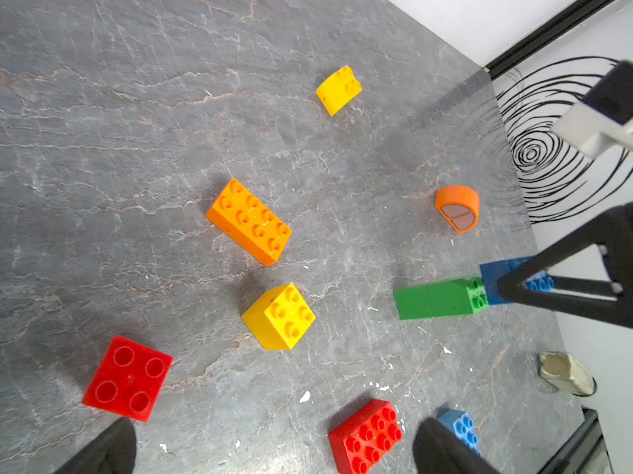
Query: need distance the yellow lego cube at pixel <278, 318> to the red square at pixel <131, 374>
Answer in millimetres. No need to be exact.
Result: 90
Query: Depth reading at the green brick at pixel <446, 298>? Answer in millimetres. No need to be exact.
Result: 280
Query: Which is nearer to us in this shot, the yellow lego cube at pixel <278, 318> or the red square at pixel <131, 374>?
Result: red square
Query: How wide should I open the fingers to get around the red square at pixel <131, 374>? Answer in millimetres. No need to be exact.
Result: 31
